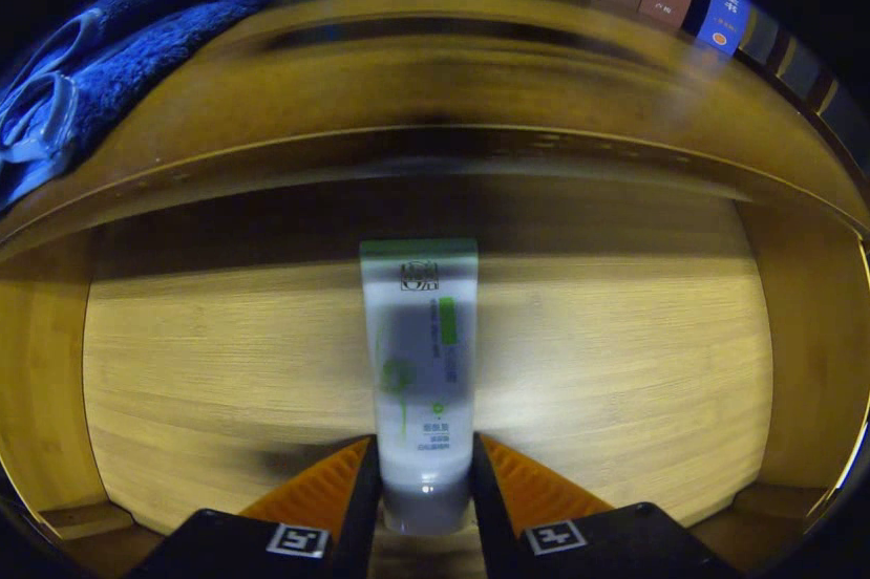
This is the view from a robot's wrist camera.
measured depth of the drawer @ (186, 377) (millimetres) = 122
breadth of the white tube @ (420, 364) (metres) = 0.030
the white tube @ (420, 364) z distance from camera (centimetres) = 10.3
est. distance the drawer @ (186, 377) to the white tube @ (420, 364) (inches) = 4.2
